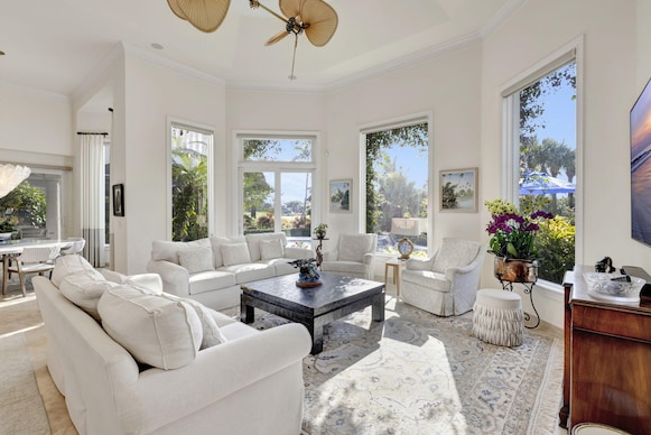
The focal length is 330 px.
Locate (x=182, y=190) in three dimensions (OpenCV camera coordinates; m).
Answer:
(-2.49, -0.48, 5.75)

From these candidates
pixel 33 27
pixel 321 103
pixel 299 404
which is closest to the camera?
pixel 299 404

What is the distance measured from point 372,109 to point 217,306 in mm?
4191

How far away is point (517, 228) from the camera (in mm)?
3473

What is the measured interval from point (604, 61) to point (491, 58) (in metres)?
1.83

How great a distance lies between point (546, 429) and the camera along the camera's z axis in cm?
194

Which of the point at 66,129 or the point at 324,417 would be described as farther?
the point at 66,129

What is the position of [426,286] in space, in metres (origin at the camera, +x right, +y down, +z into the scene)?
(1.26, 0.86, 4.03)

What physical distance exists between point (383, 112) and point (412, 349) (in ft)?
13.6

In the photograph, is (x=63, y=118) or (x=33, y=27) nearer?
(x=33, y=27)

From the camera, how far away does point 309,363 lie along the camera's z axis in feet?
9.09

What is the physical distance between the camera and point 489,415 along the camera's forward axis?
6.80 ft

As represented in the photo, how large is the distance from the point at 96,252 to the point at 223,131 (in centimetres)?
396

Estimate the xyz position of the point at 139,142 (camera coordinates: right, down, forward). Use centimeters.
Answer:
(-279, -112, 498)

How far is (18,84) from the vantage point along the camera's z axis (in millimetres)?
6268

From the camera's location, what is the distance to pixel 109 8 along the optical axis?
4.12 meters

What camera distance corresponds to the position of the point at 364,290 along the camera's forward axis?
3.42 meters

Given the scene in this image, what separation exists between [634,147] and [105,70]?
6906 millimetres

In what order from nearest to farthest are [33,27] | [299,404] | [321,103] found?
[299,404], [33,27], [321,103]

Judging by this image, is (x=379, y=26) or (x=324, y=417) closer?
(x=324, y=417)

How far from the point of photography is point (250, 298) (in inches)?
139

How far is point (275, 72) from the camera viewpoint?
5.89m

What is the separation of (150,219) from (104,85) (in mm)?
2446
